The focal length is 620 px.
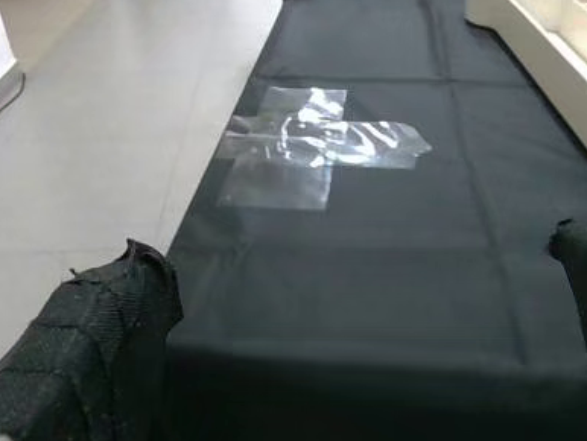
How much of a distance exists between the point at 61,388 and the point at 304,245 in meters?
0.22

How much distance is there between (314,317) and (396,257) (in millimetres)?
53

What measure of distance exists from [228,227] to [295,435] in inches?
4.17

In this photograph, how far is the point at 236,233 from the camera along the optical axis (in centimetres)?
29.8

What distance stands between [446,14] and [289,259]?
1.288 ft

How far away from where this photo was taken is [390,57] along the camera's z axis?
1.593 feet

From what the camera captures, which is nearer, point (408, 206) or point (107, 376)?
point (107, 376)

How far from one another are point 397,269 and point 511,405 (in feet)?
0.25

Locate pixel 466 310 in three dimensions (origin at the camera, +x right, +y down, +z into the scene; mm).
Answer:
(71, 37, 251)

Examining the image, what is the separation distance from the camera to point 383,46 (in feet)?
1.66

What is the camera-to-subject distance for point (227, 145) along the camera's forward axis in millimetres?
371

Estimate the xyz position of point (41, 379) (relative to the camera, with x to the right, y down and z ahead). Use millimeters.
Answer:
(-27, 17, 68)

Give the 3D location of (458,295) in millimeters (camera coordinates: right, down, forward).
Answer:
(70, 32, 259)

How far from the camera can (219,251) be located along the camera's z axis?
286mm

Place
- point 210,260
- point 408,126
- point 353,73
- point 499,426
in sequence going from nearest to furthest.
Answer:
point 499,426 < point 210,260 < point 408,126 < point 353,73

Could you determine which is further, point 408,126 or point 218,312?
point 408,126

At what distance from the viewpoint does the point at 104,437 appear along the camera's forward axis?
0.249 ft

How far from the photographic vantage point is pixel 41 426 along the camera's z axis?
65 mm

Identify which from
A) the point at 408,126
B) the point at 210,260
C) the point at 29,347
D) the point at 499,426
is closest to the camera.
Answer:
the point at 29,347

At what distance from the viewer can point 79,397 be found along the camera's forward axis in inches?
2.79

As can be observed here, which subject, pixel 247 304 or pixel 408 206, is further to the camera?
pixel 408 206

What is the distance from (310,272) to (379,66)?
9.86 inches

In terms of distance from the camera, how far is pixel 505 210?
1.011 ft
